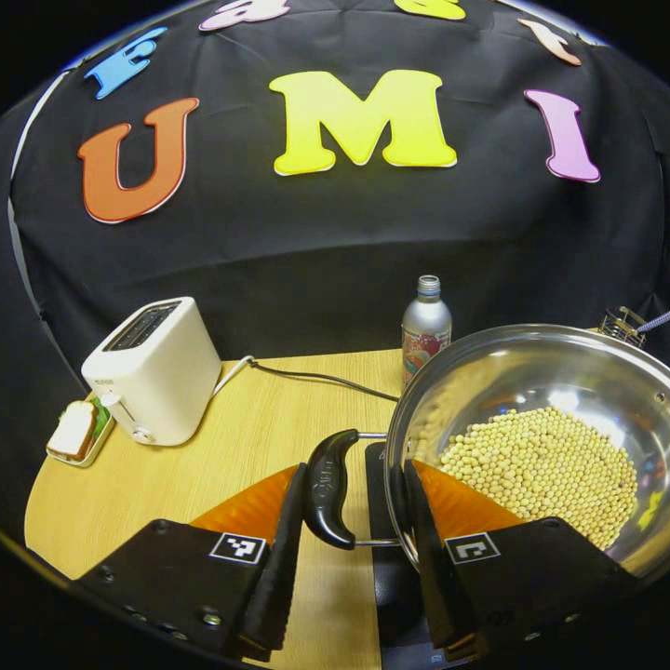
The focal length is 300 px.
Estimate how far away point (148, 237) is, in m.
0.443
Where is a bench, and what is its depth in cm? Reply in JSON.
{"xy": [208, 465], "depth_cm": 30.6}
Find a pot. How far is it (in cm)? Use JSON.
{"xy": [562, 437], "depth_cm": 20.0}
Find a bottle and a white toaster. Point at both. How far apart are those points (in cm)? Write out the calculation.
Bottle: at (425, 330), depth: about 33.1 cm
White toaster: at (153, 368), depth: about 28.4 cm
Gap across the image: about 32.1 cm
Depth gap = 33.1 - 28.4 = 4.7 cm
Straight-line distance = sqrt(gap across the image^2 + depth gap^2) = sqrt(32.1^2 + 4.7^2) = 32.4 cm
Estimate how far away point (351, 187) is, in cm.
48.0
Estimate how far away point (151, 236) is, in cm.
44.5
